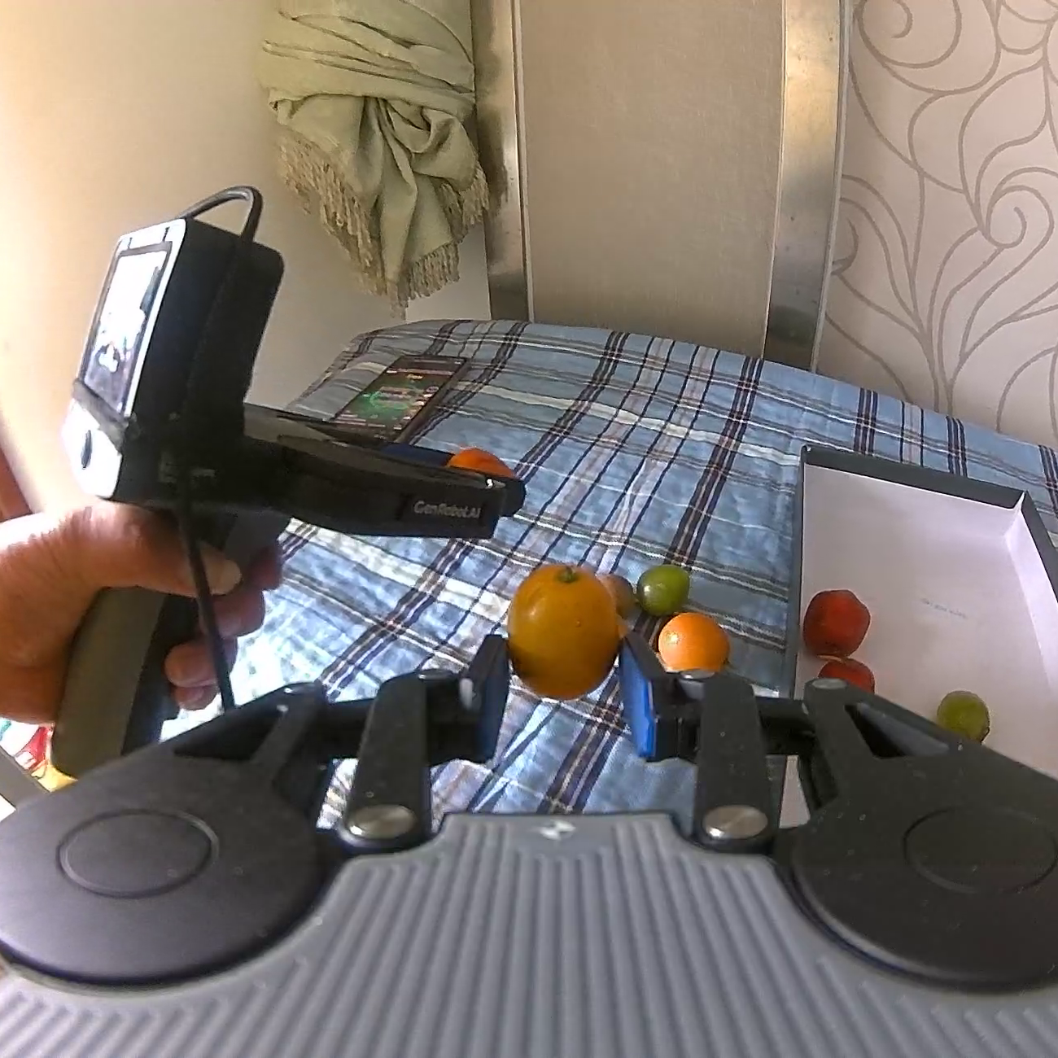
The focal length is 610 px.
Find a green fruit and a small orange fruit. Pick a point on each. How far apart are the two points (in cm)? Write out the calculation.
Green fruit: at (665, 585), depth ~ 30.2 cm
Small orange fruit: at (566, 633), depth ~ 13.1 cm
Offset across the image ~ 5.4 cm
Depth offset = 30.2 - 13.1 = 17.1 cm
Distance = sqrt(offset across the image**2 + depth offset**2) = sqrt(5.4**2 + 17.1**2) = 17.9 cm
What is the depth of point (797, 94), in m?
0.423
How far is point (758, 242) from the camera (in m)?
0.536
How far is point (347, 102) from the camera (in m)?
0.486
